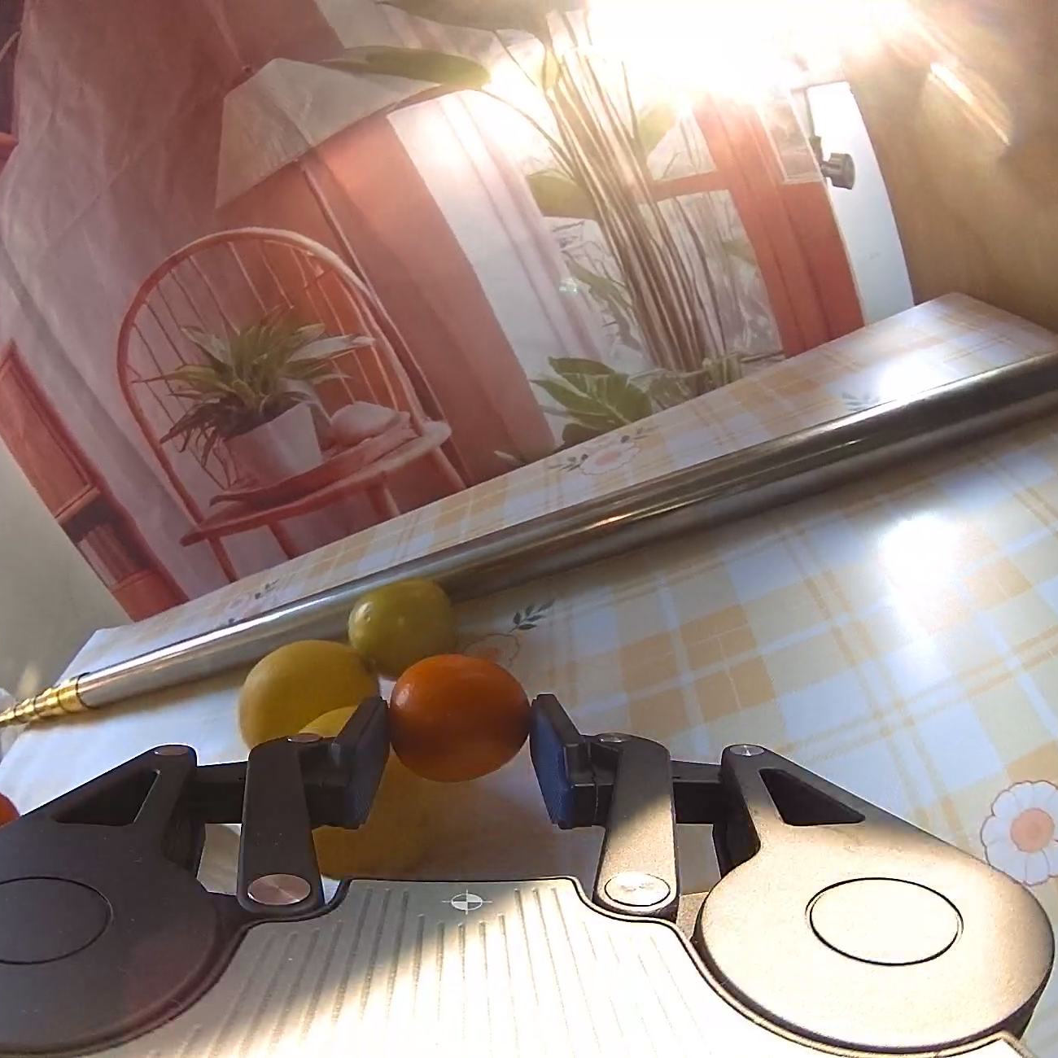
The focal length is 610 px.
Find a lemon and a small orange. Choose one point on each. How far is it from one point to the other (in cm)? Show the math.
Lemon: at (390, 842), depth ~ 16.4 cm
Small orange: at (457, 714), depth ~ 13.7 cm
Offset in the image plane ~ 5.1 cm
Depth offset = 16.4 - 13.7 = 2.7 cm
Straight-line distance = sqrt(offset in the image plane**2 + depth offset**2) = sqrt(5.1**2 + 2.7**2) = 5.8 cm
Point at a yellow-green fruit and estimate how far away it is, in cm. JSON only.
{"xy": [299, 681], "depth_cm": 22.1}
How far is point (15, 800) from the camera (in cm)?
36.3
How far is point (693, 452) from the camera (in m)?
0.316
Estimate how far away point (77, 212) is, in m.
0.577
